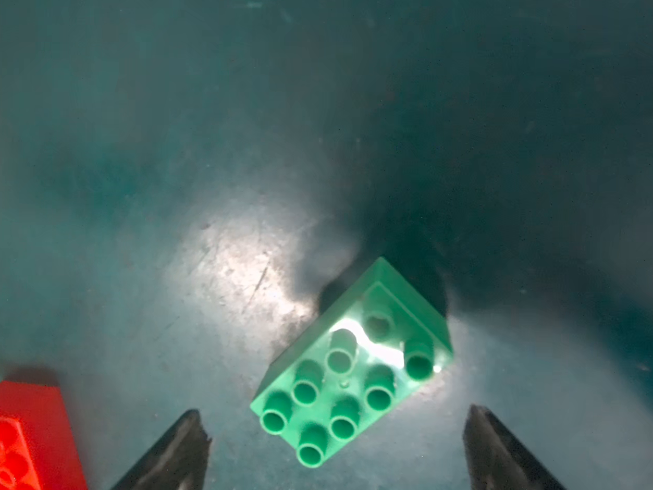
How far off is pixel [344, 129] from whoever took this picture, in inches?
about 4.4in
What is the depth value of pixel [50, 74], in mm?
about 124mm
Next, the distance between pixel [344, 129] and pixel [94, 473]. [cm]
about 20.1cm
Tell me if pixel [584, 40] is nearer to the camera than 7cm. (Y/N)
N
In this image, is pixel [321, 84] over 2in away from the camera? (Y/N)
Y
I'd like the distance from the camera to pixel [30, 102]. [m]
about 0.129m
